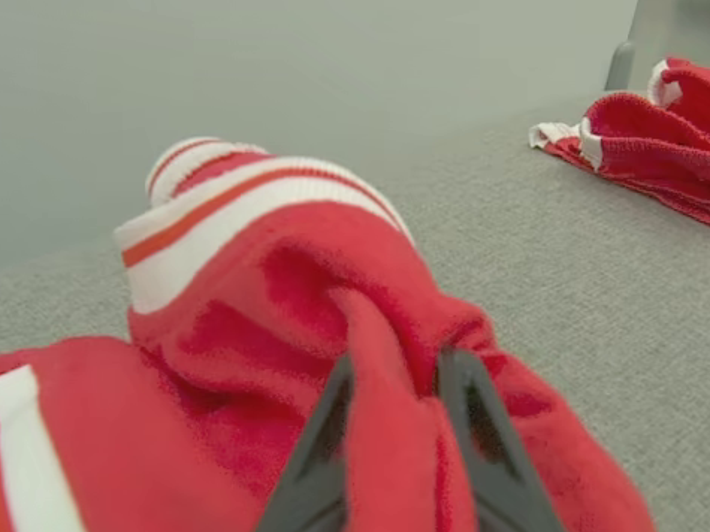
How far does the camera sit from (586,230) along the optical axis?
0.384 metres

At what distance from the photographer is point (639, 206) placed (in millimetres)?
417

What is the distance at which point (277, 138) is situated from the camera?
0.724 metres

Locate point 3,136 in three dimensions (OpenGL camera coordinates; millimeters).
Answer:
(-264, 96, -568)

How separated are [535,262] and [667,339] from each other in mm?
74

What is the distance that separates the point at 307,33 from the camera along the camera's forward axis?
2.277ft

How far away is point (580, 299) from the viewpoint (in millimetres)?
324

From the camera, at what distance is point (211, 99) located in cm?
66.1

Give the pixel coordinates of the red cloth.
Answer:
[265, 298]

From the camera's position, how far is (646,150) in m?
0.395

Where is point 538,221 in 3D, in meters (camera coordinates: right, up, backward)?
(0.099, 0.023, -0.390)

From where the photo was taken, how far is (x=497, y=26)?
85.3cm
